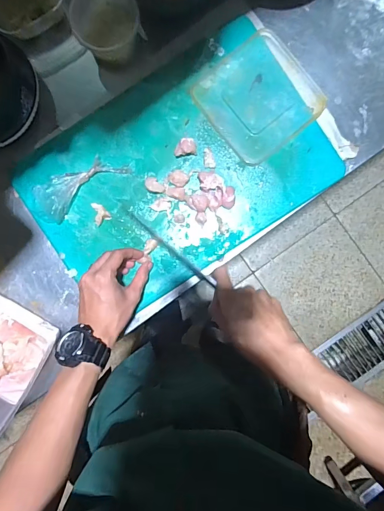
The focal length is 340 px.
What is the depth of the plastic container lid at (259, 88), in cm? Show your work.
Endpoints: (215, 131), (299, 62)
True span ≈ 16.6 cm
Apparent span = √((299 - 215)² + (131 - 62)²) = 109 px
Depth = focal length · true span / apparent span = 340 · 16.6 / 109 = 51.8 cm
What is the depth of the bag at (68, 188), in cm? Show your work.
Endpoints: (51, 221), (125, 167)
True span ≈ 13.8 cm
Apparent span = √((125 - 51)² + (221 - 167)²) = 92 px
Depth = focal length · true span / apparent span = 340 · 13.8 / 92 = 51.0 cm
